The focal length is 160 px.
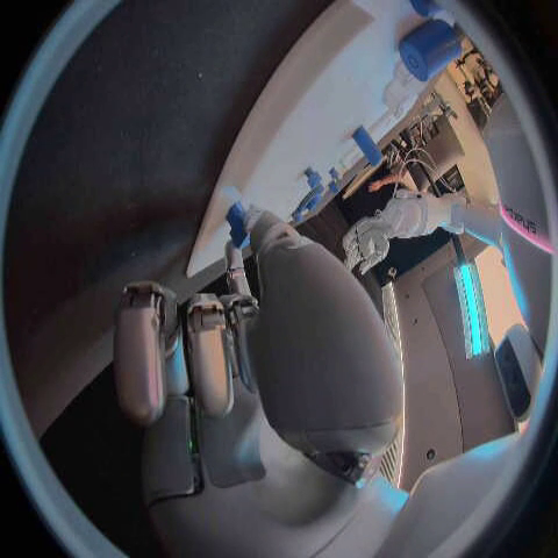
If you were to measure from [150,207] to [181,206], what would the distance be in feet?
0.074

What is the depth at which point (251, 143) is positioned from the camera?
7.3cm

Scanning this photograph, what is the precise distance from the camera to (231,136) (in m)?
0.070

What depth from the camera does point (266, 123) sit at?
65 millimetres

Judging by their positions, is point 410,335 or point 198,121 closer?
point 198,121

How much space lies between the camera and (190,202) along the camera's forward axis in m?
0.089

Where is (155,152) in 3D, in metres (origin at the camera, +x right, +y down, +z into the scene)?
(-0.050, -0.042, 0.046)

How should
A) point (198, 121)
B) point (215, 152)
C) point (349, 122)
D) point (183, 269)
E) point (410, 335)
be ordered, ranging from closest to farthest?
point (198, 121) → point (215, 152) → point (349, 122) → point (183, 269) → point (410, 335)

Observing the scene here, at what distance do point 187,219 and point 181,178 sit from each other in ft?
0.113

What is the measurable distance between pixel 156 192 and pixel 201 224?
0.053 metres

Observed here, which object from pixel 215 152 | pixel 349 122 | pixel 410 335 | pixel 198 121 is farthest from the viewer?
pixel 410 335

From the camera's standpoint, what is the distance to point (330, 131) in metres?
0.101

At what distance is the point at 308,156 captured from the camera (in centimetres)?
11.8

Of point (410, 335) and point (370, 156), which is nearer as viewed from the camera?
point (370, 156)

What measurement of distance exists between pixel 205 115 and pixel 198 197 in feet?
0.156

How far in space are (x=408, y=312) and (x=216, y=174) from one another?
2525mm

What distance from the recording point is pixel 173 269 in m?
0.135

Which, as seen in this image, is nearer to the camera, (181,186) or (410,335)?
(181,186)

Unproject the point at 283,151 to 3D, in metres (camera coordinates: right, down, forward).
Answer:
(0.005, -0.067, 0.090)

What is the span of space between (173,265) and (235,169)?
0.096 m

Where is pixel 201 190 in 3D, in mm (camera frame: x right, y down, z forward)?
(-47, -46, 88)

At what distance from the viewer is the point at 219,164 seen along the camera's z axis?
8.1cm

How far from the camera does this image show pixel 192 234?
11.9 centimetres
